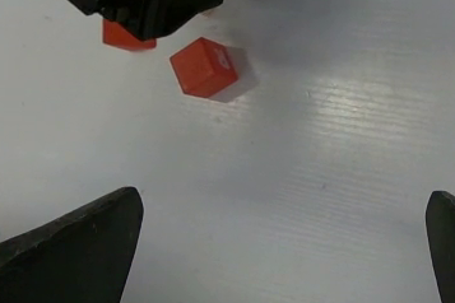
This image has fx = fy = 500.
(1) Quick check: width of the red-orange cube at pixel (203,64), in cm?
Solution: 3.8
